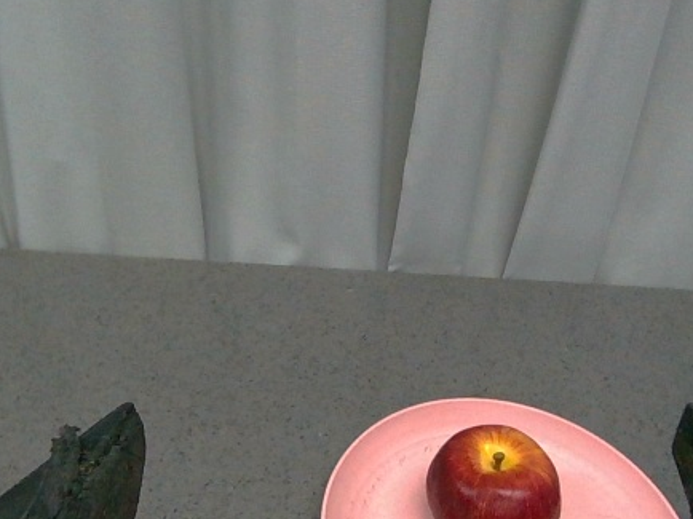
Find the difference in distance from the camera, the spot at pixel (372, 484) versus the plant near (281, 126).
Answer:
The camera can't see the plant from here.
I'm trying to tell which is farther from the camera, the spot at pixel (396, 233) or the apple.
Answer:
The spot at pixel (396, 233) is the farther one.
